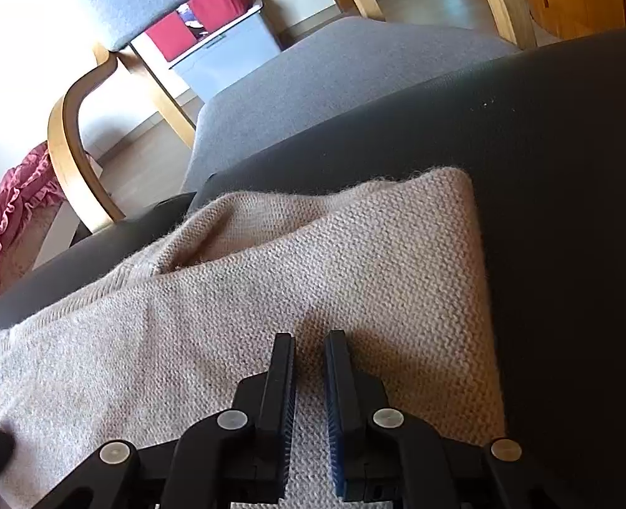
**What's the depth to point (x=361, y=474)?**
7.2 cm

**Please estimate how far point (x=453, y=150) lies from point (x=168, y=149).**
207.2 cm

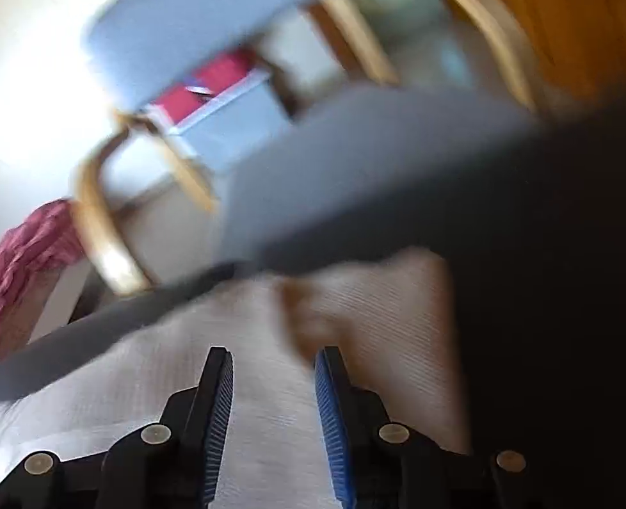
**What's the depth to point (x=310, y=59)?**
222.0 cm

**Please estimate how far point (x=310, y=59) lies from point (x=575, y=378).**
244.0 cm

